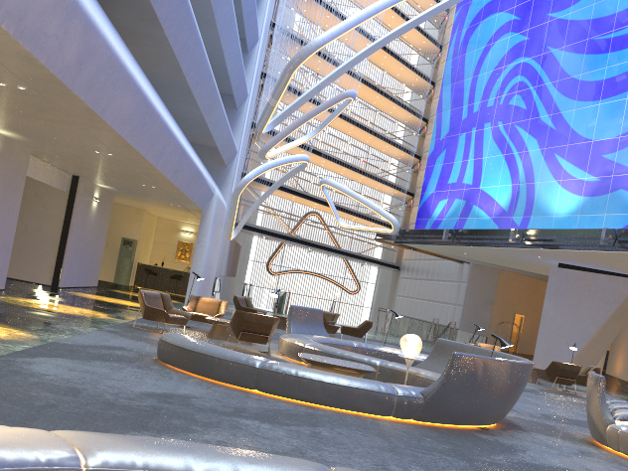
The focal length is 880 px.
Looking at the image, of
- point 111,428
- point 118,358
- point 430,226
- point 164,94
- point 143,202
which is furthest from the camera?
point 430,226

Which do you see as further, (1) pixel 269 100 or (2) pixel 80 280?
(2) pixel 80 280

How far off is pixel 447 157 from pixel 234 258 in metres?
16.0

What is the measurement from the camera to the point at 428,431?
34.5 ft

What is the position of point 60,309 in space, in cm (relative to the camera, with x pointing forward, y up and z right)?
(1833, -156, -535)

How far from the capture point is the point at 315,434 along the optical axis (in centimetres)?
873

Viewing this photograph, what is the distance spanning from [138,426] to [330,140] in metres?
44.4

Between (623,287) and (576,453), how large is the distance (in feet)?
74.9

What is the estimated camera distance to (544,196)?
32352 millimetres

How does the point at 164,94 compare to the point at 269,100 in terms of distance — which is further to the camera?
the point at 164,94

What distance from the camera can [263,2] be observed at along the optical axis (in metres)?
39.7

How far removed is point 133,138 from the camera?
54.3 ft

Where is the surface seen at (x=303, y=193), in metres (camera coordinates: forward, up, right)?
(49.35, 2.35, -0.60)

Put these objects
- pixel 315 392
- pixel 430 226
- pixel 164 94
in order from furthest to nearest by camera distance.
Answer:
pixel 430 226 → pixel 164 94 → pixel 315 392

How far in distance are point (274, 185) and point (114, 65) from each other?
23089mm

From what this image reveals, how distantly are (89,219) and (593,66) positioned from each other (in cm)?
1801

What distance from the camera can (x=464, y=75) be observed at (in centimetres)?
4033

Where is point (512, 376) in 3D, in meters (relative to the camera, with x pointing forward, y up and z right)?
(11.71, -1.87, 2.63)

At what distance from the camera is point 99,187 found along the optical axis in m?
29.3

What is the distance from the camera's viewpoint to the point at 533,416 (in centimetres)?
1477

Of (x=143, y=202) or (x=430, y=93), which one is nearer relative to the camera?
(x=143, y=202)

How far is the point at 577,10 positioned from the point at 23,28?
27.3 meters

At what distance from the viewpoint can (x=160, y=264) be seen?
142ft
